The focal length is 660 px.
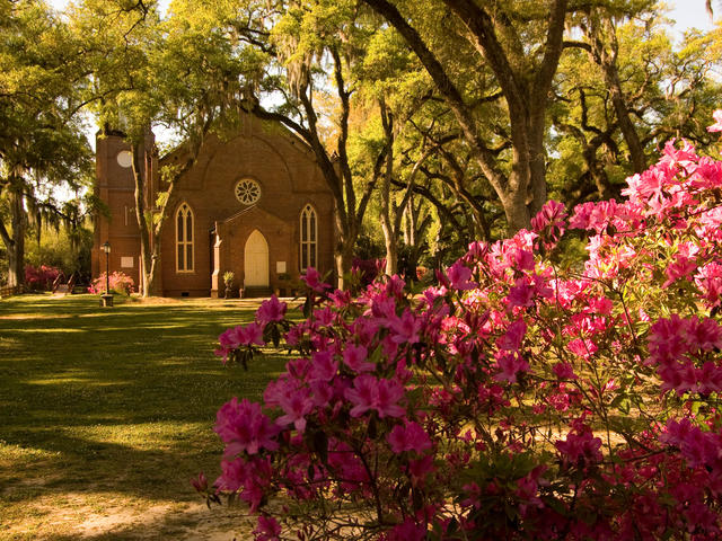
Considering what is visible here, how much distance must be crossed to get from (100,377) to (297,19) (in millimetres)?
14820

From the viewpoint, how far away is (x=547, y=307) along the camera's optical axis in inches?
121

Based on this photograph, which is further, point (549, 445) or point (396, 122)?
point (396, 122)

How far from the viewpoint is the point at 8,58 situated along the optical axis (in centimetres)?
2111

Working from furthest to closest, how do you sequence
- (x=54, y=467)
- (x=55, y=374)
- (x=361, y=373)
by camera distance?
(x=55, y=374), (x=54, y=467), (x=361, y=373)

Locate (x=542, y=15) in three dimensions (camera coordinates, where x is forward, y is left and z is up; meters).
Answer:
(12.77, -3.50, 4.93)

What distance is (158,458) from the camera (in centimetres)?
554

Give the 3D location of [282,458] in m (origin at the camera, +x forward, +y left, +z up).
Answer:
(2.38, 0.28, -0.68)

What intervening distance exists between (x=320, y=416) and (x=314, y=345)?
629 millimetres

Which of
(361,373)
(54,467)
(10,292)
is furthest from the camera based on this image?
(10,292)

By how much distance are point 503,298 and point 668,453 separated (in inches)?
43.6

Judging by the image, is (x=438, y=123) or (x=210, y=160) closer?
(x=438, y=123)

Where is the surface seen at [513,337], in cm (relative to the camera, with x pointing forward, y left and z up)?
(238, -55, -24)

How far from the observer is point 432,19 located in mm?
12703

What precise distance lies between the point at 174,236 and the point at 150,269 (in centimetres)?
454

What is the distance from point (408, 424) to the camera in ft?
6.41

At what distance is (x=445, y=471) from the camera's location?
304 cm

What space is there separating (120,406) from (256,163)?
33.9 m

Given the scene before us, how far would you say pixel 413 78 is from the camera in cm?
2042

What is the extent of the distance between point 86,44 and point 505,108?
46.4 feet

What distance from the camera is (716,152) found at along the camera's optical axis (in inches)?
144

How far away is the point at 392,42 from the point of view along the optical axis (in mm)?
21344

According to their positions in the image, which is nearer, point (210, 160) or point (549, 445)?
point (549, 445)
